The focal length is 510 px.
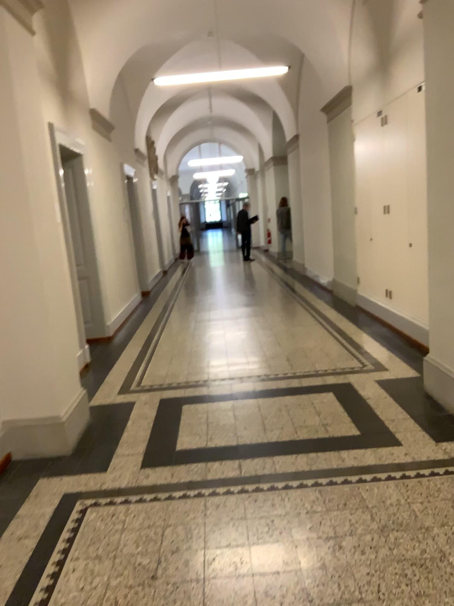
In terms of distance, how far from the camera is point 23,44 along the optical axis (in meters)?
3.30

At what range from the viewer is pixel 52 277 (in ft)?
11.2

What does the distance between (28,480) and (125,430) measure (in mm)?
785

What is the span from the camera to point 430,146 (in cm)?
343

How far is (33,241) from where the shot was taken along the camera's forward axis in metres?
3.26

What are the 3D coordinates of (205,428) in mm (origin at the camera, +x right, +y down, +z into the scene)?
(-156, 894, 3576)

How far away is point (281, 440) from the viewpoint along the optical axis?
3297 millimetres

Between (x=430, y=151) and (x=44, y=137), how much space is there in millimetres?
2626

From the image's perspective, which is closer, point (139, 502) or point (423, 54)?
point (139, 502)

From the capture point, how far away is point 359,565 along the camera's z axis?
2092 mm

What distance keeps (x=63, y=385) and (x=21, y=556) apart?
3.90 ft

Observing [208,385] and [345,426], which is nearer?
[345,426]

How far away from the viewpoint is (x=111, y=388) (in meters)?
4.59

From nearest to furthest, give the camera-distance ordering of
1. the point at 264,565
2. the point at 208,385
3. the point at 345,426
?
the point at 264,565
the point at 345,426
the point at 208,385

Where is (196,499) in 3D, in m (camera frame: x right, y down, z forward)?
(-0.17, 1.04, 2.68)

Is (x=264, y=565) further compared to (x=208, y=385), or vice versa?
(x=208, y=385)

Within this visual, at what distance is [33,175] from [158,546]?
7.76ft

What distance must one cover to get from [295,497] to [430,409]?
1.43 metres

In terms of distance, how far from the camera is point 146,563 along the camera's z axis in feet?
7.25

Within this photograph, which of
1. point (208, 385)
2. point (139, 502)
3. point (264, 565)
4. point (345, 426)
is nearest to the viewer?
point (264, 565)

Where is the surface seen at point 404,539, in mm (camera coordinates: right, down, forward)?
(774, 1046, 2232)

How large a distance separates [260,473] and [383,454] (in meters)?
0.74

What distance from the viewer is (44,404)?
332cm
